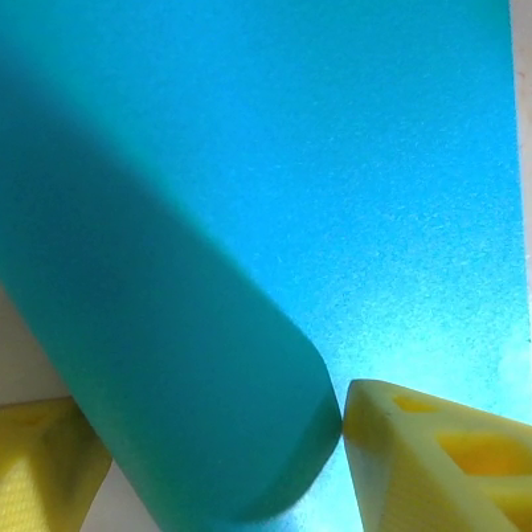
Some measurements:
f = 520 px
What move in the plane at right angles to the fingers makes the tool tip face the sheet at x=302, y=135 head-on (mm)? Leave out the unit. Use signs: + is right and down. (14, -49)
How far forward must the end effector still travel before its fingertips draw level with the sheet at x=302, y=135 (mm)? Leave out the unit. 6
